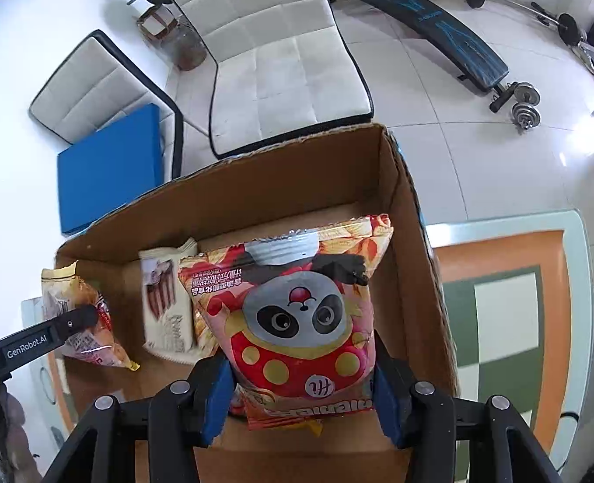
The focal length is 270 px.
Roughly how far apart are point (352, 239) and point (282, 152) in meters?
0.099

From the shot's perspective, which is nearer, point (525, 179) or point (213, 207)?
point (213, 207)

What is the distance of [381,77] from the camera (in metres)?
1.153

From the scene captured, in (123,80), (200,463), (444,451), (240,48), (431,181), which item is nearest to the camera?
(444,451)

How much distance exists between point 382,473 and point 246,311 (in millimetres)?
229

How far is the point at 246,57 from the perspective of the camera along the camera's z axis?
791mm

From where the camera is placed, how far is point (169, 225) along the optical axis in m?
0.243

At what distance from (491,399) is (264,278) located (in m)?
0.086

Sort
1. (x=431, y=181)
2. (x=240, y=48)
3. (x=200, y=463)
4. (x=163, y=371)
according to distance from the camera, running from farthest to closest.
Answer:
(x=431, y=181) → (x=240, y=48) → (x=163, y=371) → (x=200, y=463)

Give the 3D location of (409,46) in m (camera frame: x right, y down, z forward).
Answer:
(0.626, -1.139, 1.148)

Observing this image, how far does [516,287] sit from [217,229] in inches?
13.12

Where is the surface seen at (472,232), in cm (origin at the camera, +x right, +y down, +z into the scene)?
(18.5, -1.3, 24.2)

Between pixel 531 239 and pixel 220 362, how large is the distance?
32.6 centimetres

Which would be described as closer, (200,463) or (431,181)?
(200,463)

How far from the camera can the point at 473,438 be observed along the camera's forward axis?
0.054 metres

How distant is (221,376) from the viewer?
0.082 meters

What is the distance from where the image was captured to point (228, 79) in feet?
2.600

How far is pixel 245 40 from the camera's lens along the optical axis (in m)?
0.746

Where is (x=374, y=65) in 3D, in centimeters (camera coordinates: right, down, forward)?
(40.2, -94.4, 117.3)

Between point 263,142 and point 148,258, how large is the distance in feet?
1.715

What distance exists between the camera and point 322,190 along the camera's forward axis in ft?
0.740

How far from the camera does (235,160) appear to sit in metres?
0.167
